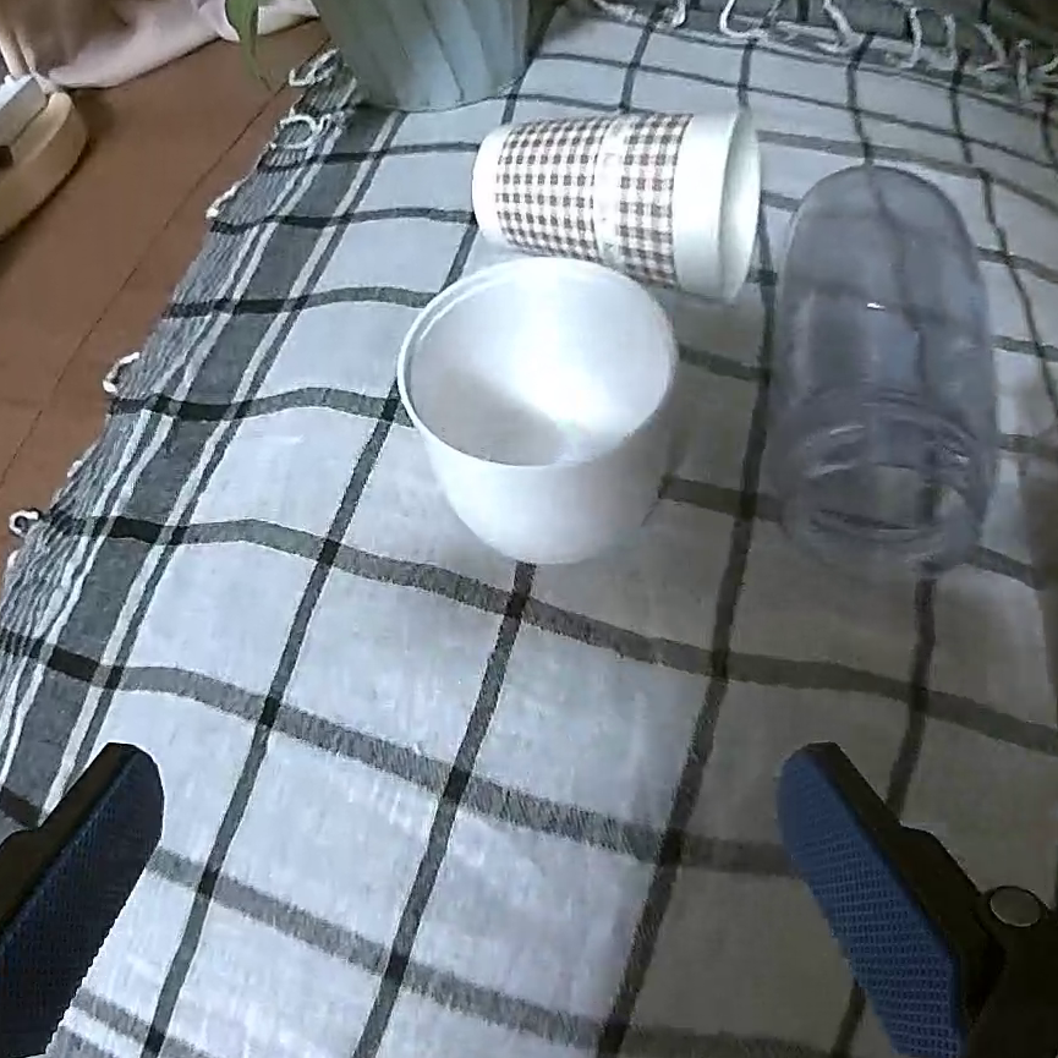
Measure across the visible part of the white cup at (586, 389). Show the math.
True size: about 6.4 cm
Edges: (431, 462), (675, 349)
Size in pixels = sqrt((675 - 431)^2 + (462 - 349)^2) = 269 px
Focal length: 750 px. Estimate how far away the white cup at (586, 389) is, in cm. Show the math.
Distance from the camera = focal length * true size / size in pixels = 750 * 6.4 / 269 = 17.8 cm
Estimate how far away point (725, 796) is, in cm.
17.8
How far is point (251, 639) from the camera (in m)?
0.22
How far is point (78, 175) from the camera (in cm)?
40.4
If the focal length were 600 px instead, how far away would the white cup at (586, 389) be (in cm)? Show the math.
Distance from the camera = focal length * true size / size in pixels = 600 * 6.4 / 269 = 14.3 cm
